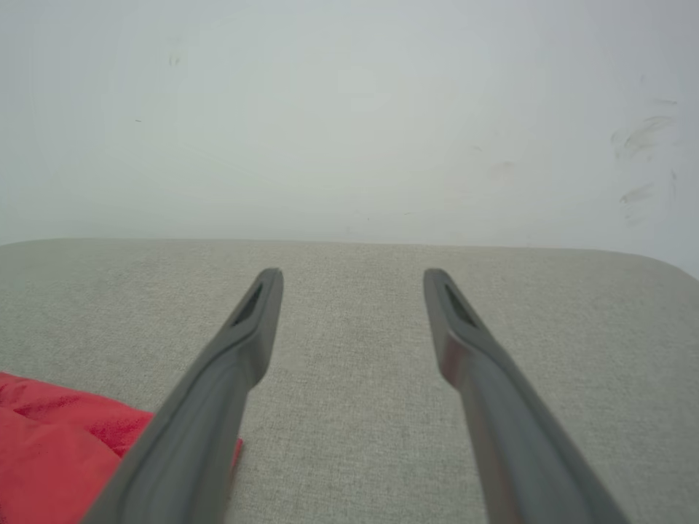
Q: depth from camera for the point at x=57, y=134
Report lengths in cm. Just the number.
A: 69.2
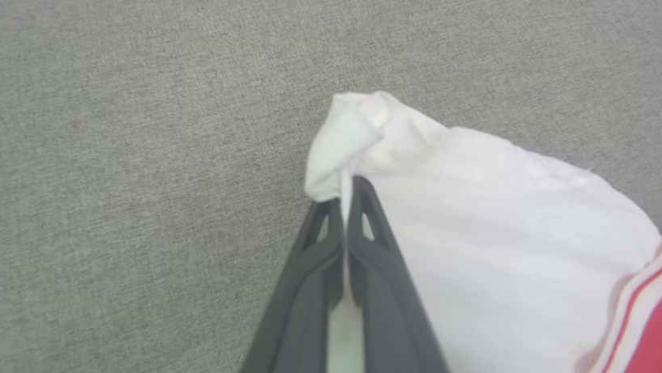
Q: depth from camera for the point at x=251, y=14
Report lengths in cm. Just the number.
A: 21.9
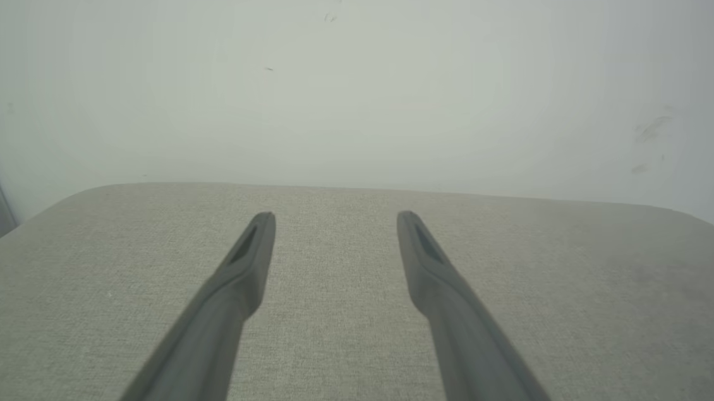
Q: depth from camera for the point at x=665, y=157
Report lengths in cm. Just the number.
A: 72.2
